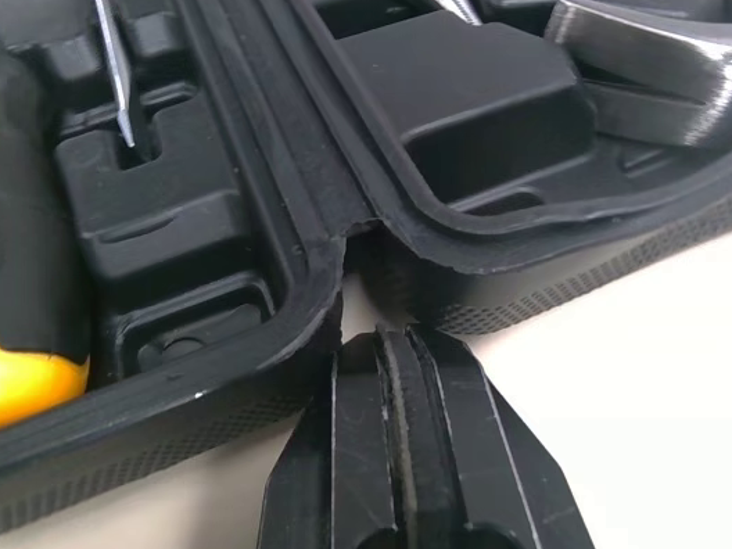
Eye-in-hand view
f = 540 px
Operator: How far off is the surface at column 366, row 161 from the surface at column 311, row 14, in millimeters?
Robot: 42
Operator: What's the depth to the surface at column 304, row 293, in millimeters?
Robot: 76
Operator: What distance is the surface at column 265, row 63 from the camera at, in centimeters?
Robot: 10.8
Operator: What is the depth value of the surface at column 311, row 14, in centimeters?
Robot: 11.0
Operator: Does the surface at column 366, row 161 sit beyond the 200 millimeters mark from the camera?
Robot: No.
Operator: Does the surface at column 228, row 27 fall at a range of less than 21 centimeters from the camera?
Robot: Yes.
